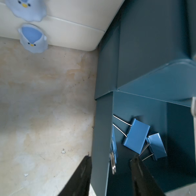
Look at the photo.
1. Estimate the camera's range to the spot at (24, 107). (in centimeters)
16
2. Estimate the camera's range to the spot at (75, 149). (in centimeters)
17
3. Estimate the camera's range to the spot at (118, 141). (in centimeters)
19
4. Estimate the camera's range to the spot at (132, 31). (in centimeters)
10
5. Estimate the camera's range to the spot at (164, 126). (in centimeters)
23
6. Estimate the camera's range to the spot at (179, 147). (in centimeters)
20
